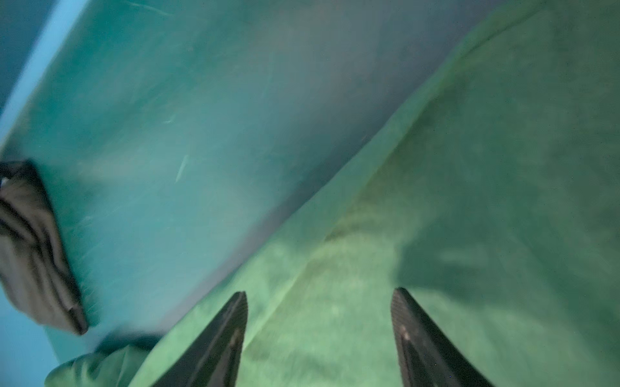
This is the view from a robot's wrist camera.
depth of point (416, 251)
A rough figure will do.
10cm
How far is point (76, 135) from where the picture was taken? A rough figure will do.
21cm
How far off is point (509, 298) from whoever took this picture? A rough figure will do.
9cm
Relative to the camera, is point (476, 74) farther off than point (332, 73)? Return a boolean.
False
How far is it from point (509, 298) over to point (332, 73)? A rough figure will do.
11cm
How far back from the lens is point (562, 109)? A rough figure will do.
7cm
